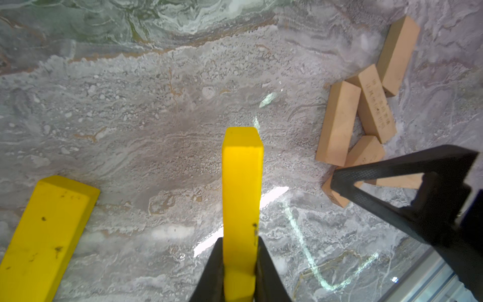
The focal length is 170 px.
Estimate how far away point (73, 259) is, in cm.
12.5
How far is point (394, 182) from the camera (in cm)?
18.8
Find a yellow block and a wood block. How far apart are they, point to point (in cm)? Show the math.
Yellow block: at (242, 151), depth ≈ 5.7 cm
Wood block: at (374, 112), depth ≈ 17.3 cm
Gap in the image plane ≈ 14.2 cm
Depth gap = 17.3 - 5.7 = 11.6 cm
Distance = √(gap in the image plane² + depth gap²) = √(14.2² + 11.6²) = 18.3 cm
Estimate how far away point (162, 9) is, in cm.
12.9
